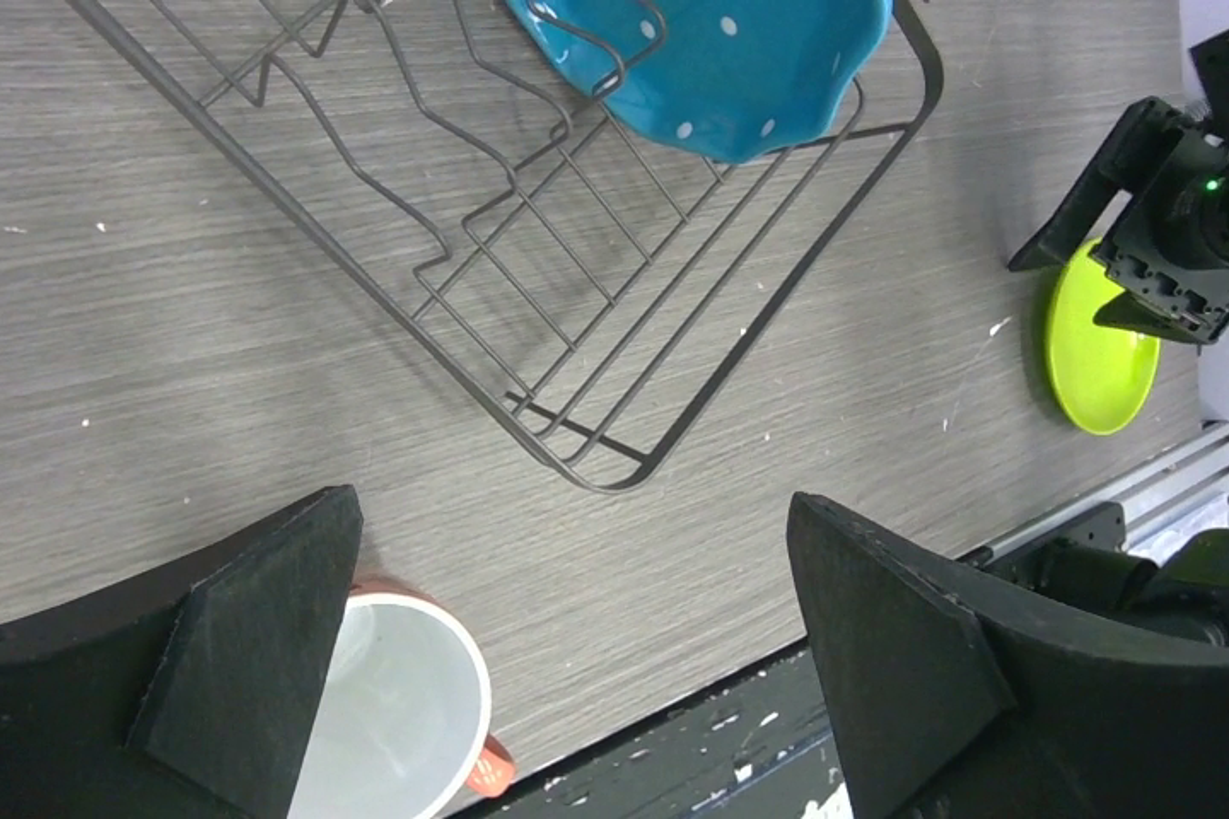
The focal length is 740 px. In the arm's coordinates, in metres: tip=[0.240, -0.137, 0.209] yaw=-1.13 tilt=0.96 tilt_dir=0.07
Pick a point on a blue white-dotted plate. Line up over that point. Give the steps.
Blue white-dotted plate: pixel (731, 94)
Where the gripper would land: (366, 450)
Offset right in the image ≈ 0.122 m
Offset up in the image ≈ 0.145 m
Image right, in the arm's axes = (cos(yaw), sin(yaw)) = (cos(-1.13), sin(-1.13)) = (0.427, -0.904)
Image up, in the arm's axes = (-sin(yaw), cos(yaw)) = (0.904, 0.427)
Move = offset right × image right + offset up × image up = 0.122 × (0.427, -0.904) + 0.145 × (0.904, 0.427) = (0.183, -0.048) m
New position = tip + move = (0.240, -0.137) + (0.183, -0.048) = (0.423, -0.185) m
Distance to move = √(0.183² + (-0.048)²) = 0.189 m
Lined up before moving (within 0.02 m)? 0.189 ≥ 0.02, so no
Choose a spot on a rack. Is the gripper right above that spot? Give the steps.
Rack: pixel (555, 323)
Where the gripper would land: (366, 450)
Offset right in the image ≈ 0.090 m
Offset up in the image ≈ 0.060 m
Image right, in the arm's axes = (cos(yaw), sin(yaw)) = (cos(-1.13), sin(-1.13)) = (0.427, -0.904)
Image up, in the arm's axes = (-sin(yaw), cos(yaw)) = (0.904, 0.427)
Move = offset right × image right + offset up × image up = 0.090 × (0.427, -0.904) + 0.060 × (0.904, 0.427) = (0.093, -0.056) m
New position = tip + move = (0.240, -0.137) + (0.093, -0.056) = (0.333, -0.193) m
Distance to move = √(0.093² + (-0.056)²) = 0.109 m
Lined up (within 0.02 m)? 0.109 ≥ 0.02, so no
